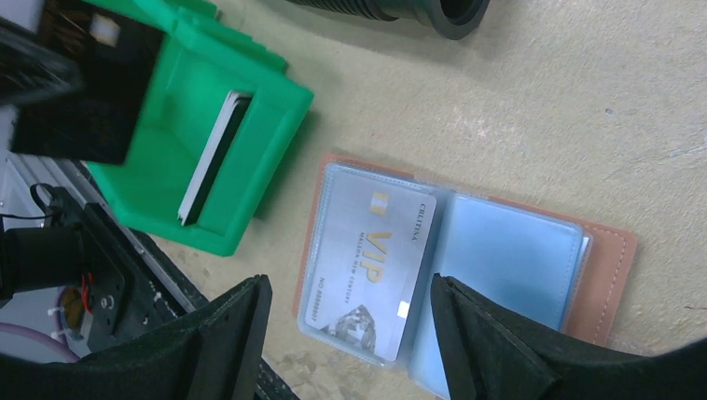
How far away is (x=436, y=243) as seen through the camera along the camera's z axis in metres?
0.193

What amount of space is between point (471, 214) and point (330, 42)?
139mm

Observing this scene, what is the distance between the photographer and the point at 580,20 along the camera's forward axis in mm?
167

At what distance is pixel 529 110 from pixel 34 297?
1.986 ft

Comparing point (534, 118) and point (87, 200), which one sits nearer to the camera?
point (534, 118)

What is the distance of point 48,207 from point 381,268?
1.536 ft

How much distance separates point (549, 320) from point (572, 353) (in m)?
0.100

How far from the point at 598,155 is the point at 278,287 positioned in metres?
0.202

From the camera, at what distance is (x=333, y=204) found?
8.36 inches

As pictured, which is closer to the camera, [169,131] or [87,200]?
[169,131]

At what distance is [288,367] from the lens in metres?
0.269

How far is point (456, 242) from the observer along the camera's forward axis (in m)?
0.184

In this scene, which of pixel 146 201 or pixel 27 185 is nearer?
pixel 146 201

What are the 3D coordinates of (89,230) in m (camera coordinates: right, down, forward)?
(-0.275, 0.032, 0.420)

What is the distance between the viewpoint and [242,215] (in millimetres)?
251

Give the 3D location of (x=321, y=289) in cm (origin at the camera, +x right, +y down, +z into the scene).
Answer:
(-1.7, 4.8, 21.7)

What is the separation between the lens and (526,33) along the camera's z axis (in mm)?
180

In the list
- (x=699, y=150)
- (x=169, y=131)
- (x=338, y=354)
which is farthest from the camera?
(x=169, y=131)

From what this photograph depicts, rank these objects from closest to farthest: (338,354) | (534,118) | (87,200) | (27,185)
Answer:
1. (534,118)
2. (338,354)
3. (87,200)
4. (27,185)

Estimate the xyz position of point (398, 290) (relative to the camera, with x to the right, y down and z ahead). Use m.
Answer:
(0.022, 0.044, 0.199)

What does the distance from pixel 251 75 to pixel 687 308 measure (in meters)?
0.218

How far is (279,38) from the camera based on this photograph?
27.2 centimetres

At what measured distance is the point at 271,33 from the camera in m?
0.276
